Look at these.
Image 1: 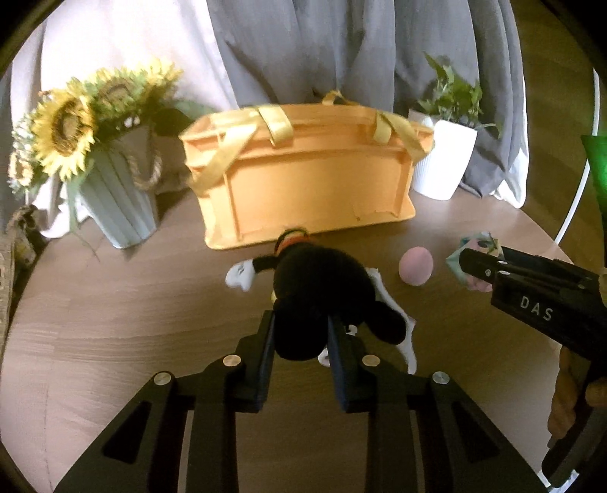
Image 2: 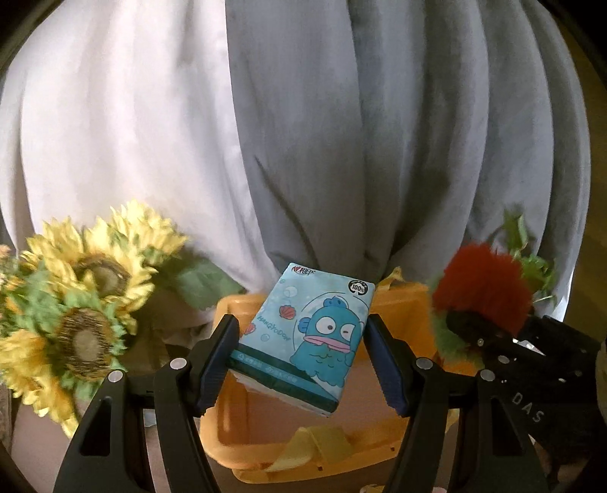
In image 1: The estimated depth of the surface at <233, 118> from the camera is 12.2 inches.
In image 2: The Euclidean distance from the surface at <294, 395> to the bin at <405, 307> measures 10.7 inches.
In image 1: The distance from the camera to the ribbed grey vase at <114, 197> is 8.7 inches.
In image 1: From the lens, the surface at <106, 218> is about 9.2 inches away.
